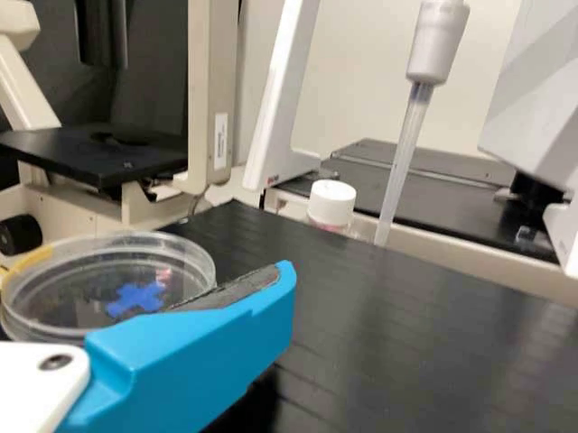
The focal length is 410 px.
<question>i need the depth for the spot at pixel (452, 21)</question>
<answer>~311 millimeters</answer>
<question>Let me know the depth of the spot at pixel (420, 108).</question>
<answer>~340 millimeters</answer>
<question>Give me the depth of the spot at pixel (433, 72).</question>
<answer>~324 millimeters</answer>
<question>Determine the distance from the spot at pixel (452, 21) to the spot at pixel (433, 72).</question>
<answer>~38 millimeters</answer>
